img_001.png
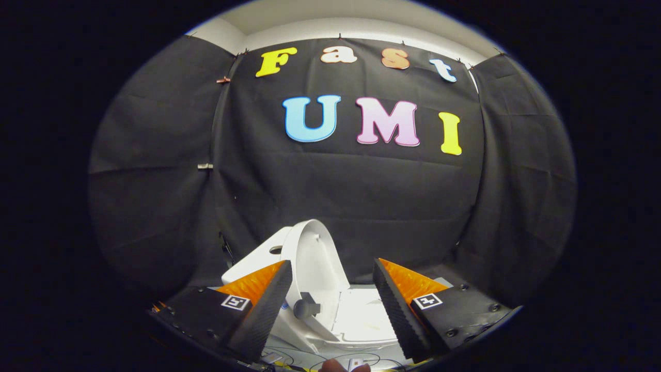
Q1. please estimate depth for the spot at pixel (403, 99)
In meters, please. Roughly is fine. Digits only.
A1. 0.79

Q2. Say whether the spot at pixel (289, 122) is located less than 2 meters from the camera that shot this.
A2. Yes

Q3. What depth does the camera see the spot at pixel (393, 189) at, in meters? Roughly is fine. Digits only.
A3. 0.90

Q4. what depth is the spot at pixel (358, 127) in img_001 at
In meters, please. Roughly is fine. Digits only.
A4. 0.86

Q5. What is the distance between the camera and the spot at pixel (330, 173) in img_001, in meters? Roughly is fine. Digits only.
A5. 0.92

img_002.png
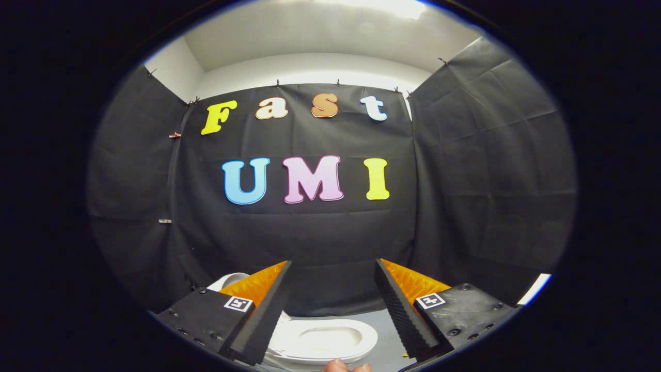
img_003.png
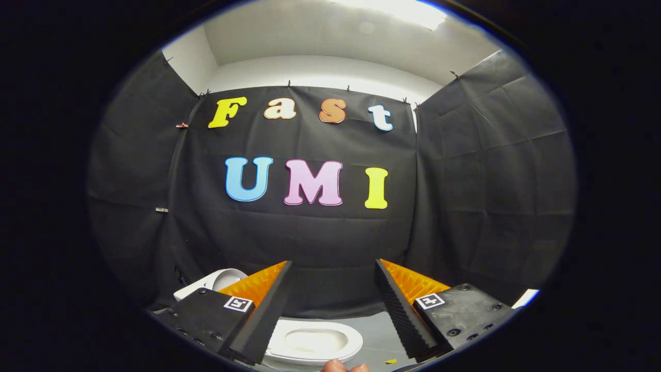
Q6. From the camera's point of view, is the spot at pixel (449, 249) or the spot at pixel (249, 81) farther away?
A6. spot at pixel (249, 81)

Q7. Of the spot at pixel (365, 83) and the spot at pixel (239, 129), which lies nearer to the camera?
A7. spot at pixel (239, 129)

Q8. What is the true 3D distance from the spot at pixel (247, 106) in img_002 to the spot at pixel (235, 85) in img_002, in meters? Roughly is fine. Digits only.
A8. 0.48

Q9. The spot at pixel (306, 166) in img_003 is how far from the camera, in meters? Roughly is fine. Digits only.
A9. 1.03

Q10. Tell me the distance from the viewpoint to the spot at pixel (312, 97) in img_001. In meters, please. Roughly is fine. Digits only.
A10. 0.84

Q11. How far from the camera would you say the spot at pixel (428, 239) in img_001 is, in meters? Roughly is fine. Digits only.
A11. 0.96

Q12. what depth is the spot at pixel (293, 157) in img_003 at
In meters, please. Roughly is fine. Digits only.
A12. 1.03

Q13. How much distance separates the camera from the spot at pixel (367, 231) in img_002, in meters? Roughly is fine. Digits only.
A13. 1.02

